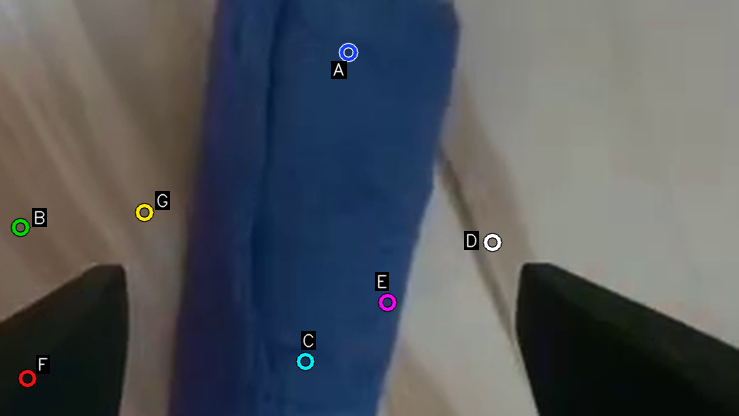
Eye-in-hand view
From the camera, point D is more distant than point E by 3.4 centimetres.
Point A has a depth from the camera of 12.4 centimetres.
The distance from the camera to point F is 6.9 centimetres.
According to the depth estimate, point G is 15.7 centimetres from the camera.
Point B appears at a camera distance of 15.2 centimetres.
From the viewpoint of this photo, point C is 13.7 centimetres away.
